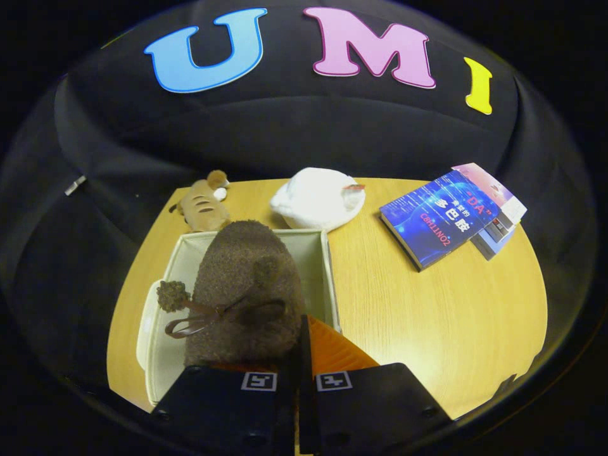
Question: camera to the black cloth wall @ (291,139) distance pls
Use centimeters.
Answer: 54.5 cm

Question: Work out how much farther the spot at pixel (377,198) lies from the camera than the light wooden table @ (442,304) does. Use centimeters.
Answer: 21.9 cm

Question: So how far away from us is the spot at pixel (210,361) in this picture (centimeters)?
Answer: 8.0 cm

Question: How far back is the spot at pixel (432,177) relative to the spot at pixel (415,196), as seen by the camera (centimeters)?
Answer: 23.7 cm

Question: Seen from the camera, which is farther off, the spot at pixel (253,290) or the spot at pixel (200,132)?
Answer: the spot at pixel (200,132)

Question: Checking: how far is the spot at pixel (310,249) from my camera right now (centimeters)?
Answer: 24.1 cm

